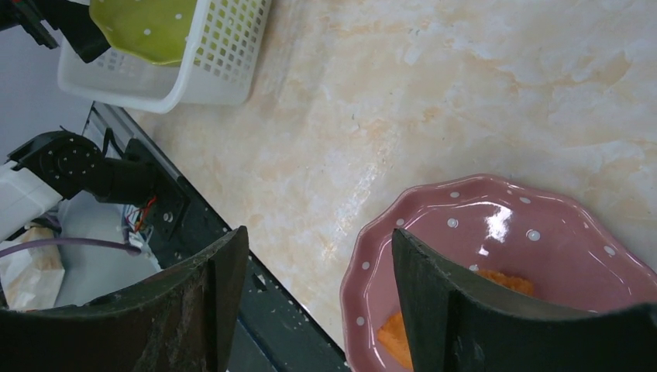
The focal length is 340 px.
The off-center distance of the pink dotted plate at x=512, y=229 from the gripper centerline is 12 centimetres right.
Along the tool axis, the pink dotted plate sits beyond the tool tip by 4 centimetres.
